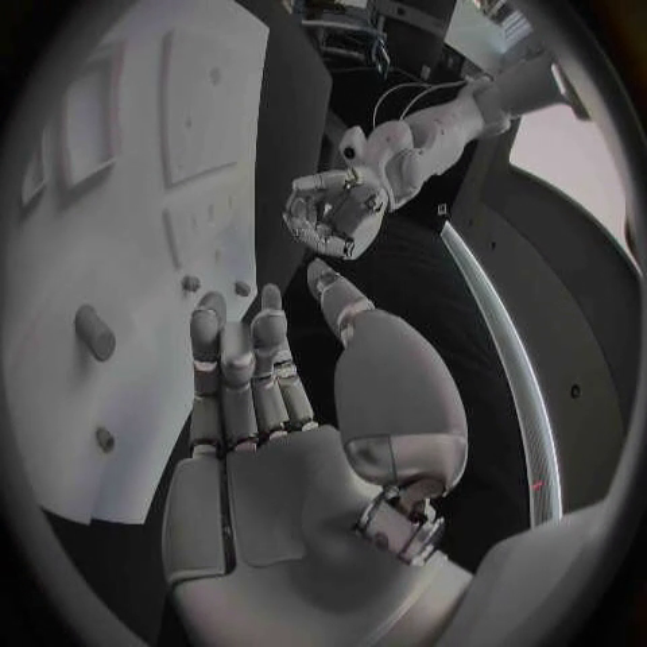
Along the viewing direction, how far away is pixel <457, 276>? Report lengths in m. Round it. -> Approximately 1.73 m.
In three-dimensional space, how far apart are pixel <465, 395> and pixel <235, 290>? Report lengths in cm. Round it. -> I'd say 124 cm.
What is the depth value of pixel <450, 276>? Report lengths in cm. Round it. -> Somewhere near 167 cm.
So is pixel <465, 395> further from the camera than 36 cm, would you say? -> Yes.
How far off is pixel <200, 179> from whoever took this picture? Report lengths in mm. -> Depth: 138 mm.
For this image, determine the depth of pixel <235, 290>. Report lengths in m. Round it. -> I'd say 0.28 m.
